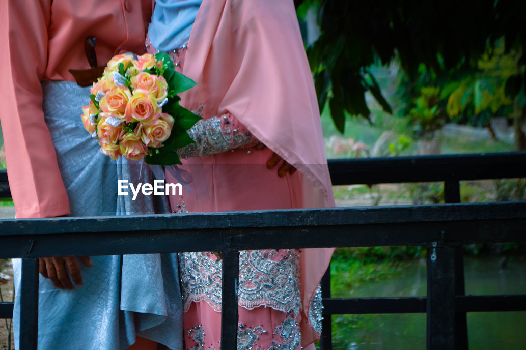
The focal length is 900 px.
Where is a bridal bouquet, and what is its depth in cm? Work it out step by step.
Location: (140, 110)
Edge pixels: (122, 54), (160, 164)
Span in pixels = √((160 - 122)² + (164 - 54)²) = 116 px
Physical span ≈ 23.9 cm
Distance = focal length × physical span / span in pixels = 900 × 23.9 / 116 = 185.4 cm
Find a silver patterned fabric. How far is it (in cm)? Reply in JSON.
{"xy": [110, 277], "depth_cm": 195.4}
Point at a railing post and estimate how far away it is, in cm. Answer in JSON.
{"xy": [460, 291], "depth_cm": 272.4}
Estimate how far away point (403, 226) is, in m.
1.65
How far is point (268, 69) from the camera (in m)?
1.92
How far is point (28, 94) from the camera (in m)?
1.90
